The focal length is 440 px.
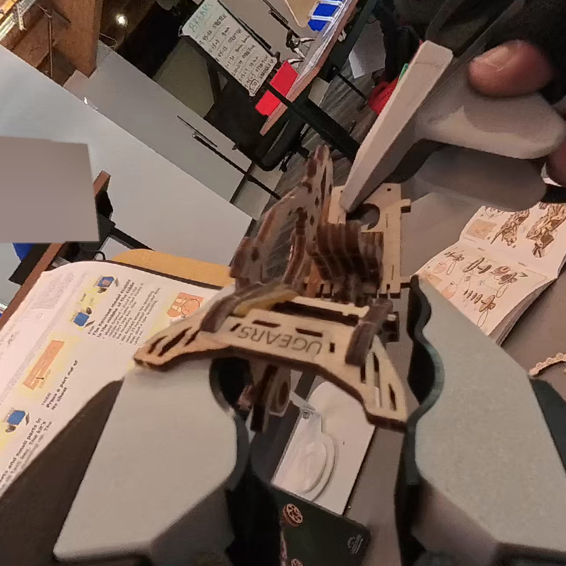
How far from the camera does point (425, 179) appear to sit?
178mm

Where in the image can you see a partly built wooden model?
[291,314]

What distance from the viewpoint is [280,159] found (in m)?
3.639

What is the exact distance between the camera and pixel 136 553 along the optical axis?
0.060 metres

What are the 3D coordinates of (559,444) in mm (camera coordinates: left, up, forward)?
(-49, -28, 69)

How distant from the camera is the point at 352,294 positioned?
12.9cm

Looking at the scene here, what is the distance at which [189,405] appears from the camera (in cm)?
8.5

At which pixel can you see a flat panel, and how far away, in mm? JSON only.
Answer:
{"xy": [387, 228], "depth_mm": 149}

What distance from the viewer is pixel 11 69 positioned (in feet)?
15.044

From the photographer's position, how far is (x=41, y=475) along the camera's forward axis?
73mm

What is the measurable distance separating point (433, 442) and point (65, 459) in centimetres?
6.3

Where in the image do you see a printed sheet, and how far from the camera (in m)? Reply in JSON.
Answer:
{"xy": [43, 371], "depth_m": 0.508}

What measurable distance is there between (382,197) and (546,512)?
4.84 inches

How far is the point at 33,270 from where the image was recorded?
1.724 meters

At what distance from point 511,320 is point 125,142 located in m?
5.127

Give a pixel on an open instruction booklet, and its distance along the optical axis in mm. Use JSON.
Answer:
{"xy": [500, 259], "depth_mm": 431}

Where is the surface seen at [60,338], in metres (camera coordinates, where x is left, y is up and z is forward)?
(0.250, -0.068, 0.528)
